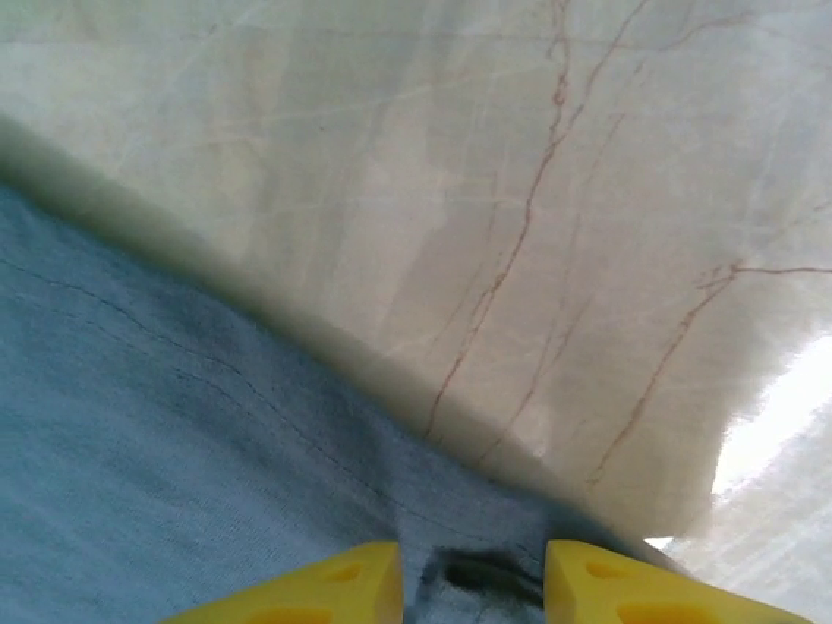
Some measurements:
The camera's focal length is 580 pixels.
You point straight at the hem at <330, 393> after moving 0.8 inches to the left and 1.1 inches up.
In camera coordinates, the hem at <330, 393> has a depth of 3.4 inches.
